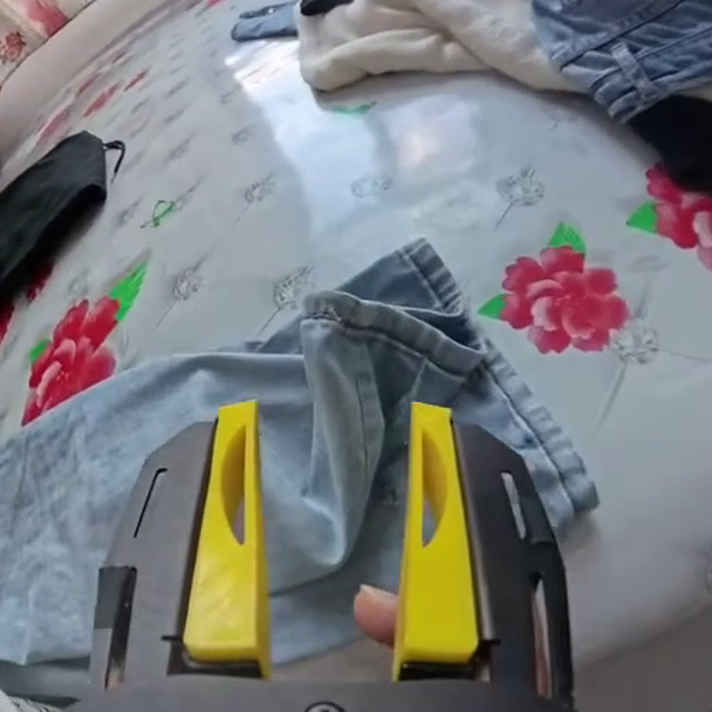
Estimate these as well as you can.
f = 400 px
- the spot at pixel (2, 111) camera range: 143.7 cm
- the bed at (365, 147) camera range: 48.2 cm
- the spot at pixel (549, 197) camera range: 37.0 cm
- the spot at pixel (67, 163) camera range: 75.5 cm
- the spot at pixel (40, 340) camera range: 59.7 cm
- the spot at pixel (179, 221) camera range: 55.4 cm
